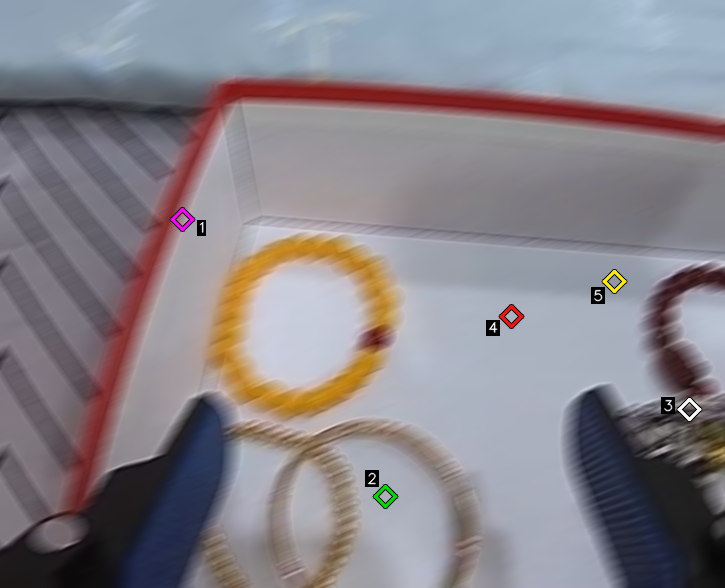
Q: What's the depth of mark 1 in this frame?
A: 17.1 cm.
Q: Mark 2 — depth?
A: 18.3 cm.
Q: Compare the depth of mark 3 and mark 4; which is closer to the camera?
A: Mark 3.
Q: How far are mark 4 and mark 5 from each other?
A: 4.3 cm.
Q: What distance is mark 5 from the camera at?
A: 22.4 cm.
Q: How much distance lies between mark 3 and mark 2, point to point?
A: 9.7 cm.
